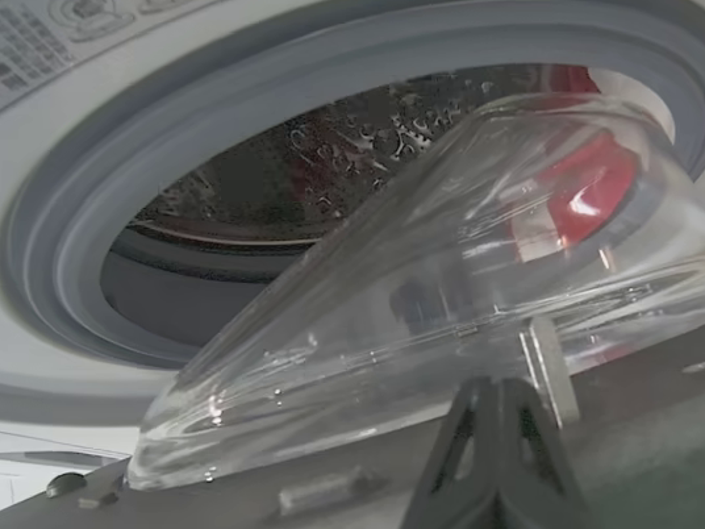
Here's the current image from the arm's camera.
The grey gasket located at x=370, y=37 is how far from the camera (m)?

0.187m

Give the 3D distance separating the point at x=622, y=26 and the grey gasket located at x=370, y=37. [m]

0.081m

Depth reading at the point at x=368, y=50 (m)?

0.192m

In this picture, how far from the camera is the point at x=1, y=396 (m)?

0.357m

Guess how far the point at x=149, y=137 is from the lens. [m]

0.206m

how far away is the point at x=404, y=24 from the camera in this shot
[m]

0.186m

